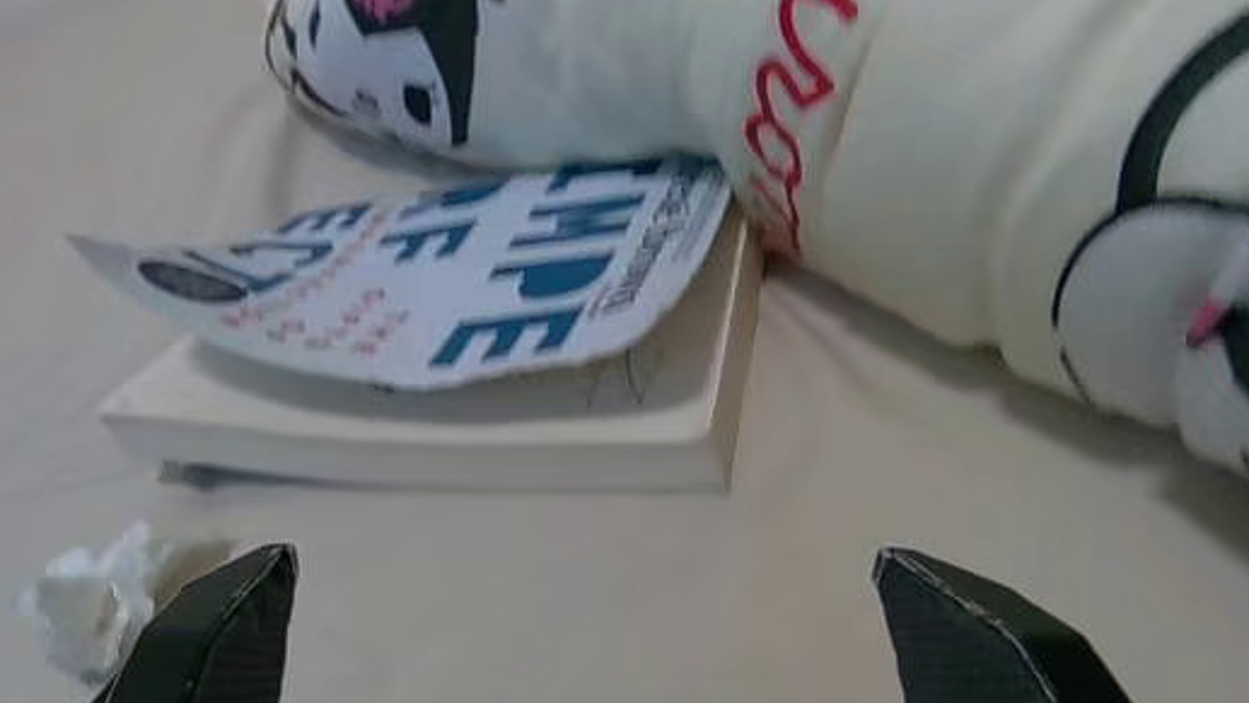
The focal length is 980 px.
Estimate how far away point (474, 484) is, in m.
0.283
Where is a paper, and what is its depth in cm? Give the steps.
Pixel: (457, 286)
Opposite edges: (183, 325), (709, 247)
Size in pixels = √((709 - 183)² + (325 - 247)²) = 532 px
True size ≈ 15.8 cm
Distance = focal length · true size / size in pixels = 980 · 15.8 / 532 = 29.1 cm
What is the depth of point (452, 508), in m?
0.280
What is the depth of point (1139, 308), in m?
0.169
